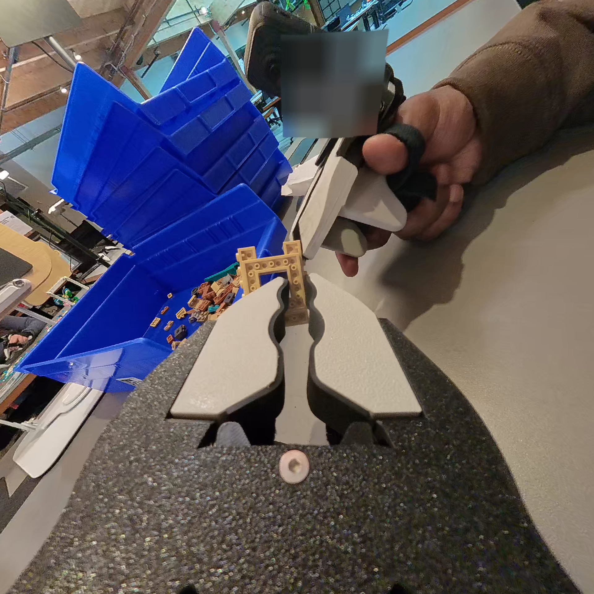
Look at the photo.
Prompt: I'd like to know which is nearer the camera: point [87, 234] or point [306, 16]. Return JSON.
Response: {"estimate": "point [87, 234]"}

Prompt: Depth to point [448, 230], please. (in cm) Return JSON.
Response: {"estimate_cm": 22.2}

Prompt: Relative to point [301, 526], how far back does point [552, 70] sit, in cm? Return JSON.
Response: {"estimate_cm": 13.1}

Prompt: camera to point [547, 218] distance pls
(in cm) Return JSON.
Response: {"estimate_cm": 17.8}

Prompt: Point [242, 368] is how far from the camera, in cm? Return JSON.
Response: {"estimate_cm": 7.5}

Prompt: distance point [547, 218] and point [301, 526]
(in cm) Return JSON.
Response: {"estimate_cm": 24.4}

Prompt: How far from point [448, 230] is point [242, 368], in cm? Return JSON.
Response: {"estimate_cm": 22.5}

